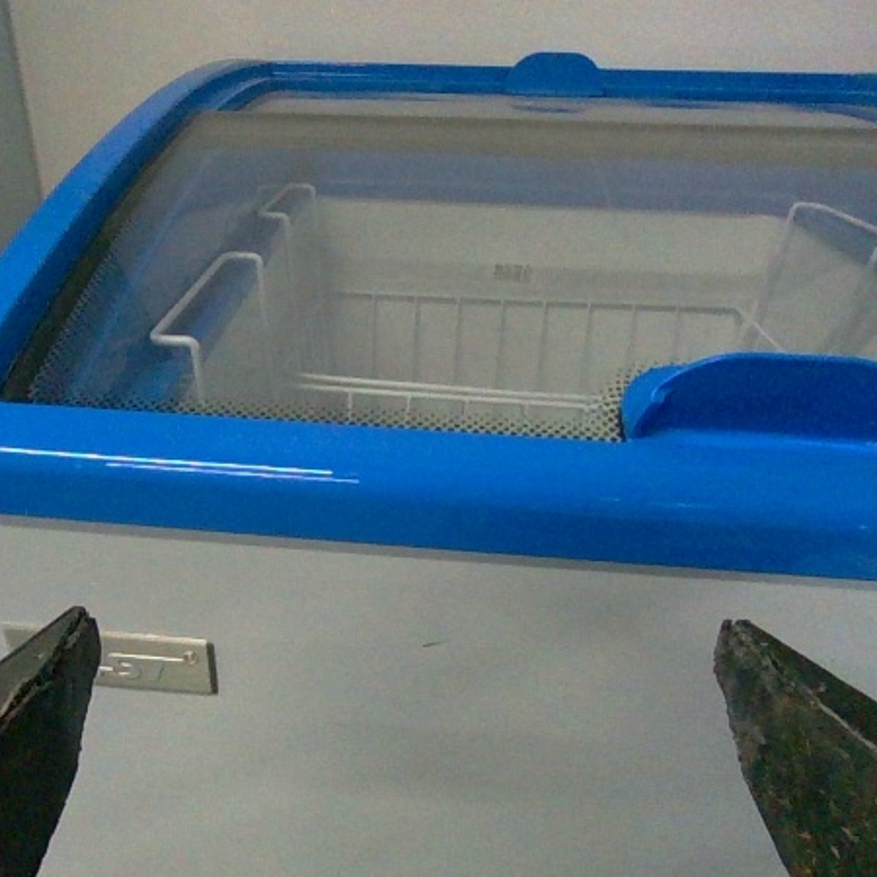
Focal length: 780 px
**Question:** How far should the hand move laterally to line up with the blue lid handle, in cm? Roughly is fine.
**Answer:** right 12 centimetres

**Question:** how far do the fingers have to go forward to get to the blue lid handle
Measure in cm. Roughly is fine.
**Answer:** 13 centimetres

